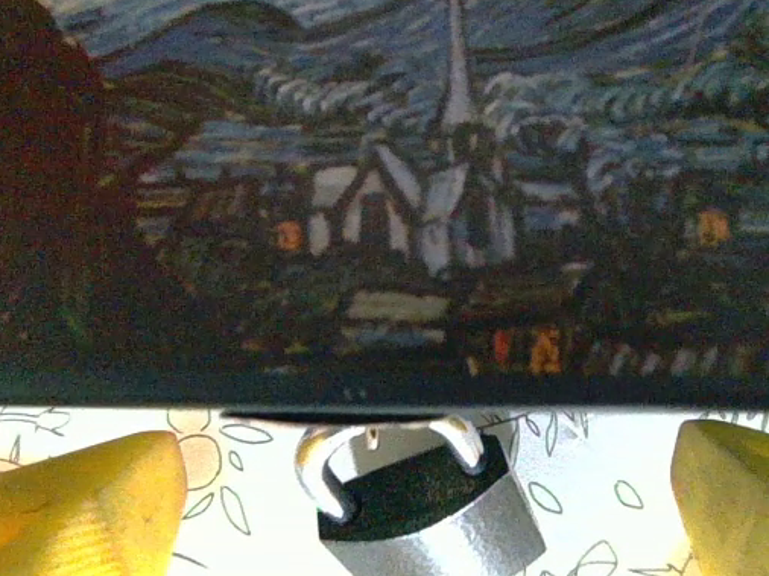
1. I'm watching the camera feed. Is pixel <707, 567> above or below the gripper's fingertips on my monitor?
below
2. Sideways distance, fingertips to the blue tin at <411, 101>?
left by 2 millimetres
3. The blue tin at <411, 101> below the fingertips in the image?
no
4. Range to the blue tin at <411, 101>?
approx. 55 millimetres
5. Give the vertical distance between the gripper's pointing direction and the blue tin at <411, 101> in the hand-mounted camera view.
up by 59 millimetres
